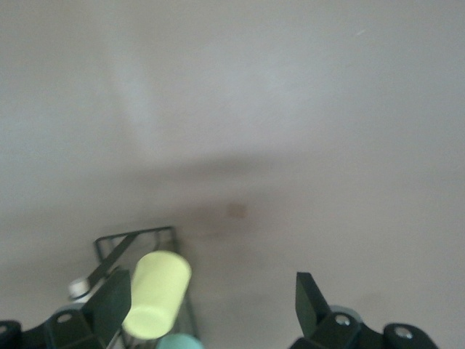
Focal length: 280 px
1. What's the forward offset of the yellow cup at <162, 274> from the fingertips along the tool axis?
0.140 meters
2. Which way, and how far, should the hand shift sideways to be centered on the yellow cup at <162, 274>?
0.067 meters to the left
